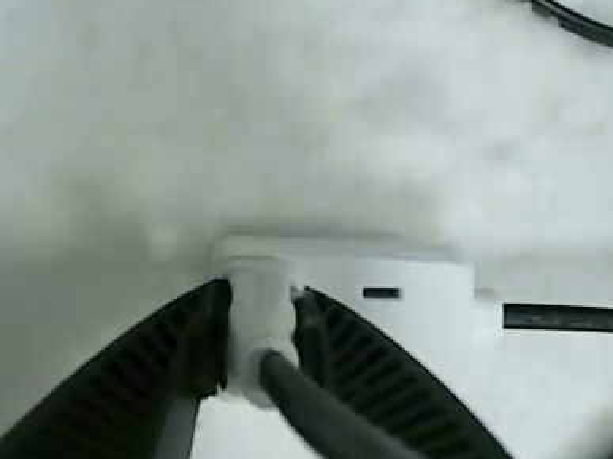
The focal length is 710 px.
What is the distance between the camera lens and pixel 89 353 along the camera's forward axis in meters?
0.14

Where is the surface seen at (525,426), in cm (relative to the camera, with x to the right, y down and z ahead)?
(4.6, 4.2, 15.5)

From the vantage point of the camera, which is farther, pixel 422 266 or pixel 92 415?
pixel 422 266

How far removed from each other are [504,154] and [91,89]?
0.09 metres

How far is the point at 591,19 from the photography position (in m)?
0.15

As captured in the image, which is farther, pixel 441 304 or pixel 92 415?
pixel 441 304

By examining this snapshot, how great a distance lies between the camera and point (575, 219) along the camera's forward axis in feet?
0.51

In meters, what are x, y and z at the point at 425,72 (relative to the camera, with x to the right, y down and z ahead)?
(0.025, -0.033, 0.150)

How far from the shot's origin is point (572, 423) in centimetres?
15.6

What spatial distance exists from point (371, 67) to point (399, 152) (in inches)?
0.74

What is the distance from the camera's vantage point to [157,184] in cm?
14.1

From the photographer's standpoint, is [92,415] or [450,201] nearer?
[92,415]

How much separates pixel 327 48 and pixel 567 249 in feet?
0.22

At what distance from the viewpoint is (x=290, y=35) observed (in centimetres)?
14.5

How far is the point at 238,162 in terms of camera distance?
0.470 ft

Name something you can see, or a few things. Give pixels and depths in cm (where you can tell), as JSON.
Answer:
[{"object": "socket", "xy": [393, 293], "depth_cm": 14.5}, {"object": "plug", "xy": [255, 326]}]

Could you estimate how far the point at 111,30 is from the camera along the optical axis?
0.14m

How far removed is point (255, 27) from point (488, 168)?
0.06 meters
